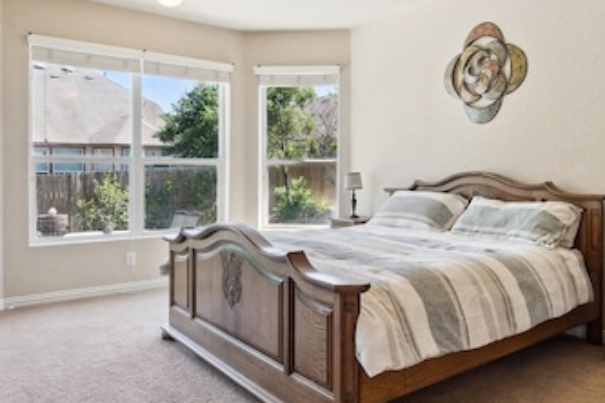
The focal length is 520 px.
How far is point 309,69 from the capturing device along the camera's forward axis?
5.63m

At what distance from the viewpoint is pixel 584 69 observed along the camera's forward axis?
3.39 m

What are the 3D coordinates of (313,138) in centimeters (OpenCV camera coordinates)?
(15, -69, 576)

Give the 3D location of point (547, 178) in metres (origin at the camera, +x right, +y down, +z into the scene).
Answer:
(1.83, -0.17, 3.64)

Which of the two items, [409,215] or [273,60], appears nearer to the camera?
[409,215]

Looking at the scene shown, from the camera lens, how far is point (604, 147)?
3287mm

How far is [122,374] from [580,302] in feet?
9.04

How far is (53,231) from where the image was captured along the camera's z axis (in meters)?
5.04

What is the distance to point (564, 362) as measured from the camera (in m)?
3.01

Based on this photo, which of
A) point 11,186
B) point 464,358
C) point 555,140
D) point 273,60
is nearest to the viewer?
point 464,358

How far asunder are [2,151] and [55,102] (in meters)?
0.64

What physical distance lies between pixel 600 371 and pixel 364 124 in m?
3.30

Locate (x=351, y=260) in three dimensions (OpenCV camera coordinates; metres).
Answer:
(0.28, 0.32, 2.81)

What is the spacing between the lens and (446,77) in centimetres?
441

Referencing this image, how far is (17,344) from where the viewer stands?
3.75 m

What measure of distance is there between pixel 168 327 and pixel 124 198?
202 cm

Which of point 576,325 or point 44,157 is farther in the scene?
point 44,157

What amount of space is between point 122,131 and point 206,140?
0.82m

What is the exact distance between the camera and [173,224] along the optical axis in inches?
218

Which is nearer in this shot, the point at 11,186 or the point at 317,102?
the point at 11,186

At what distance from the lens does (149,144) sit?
5.38 meters

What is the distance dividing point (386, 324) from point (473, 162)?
252cm

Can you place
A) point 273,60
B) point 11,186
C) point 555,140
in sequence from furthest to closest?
point 273,60, point 11,186, point 555,140
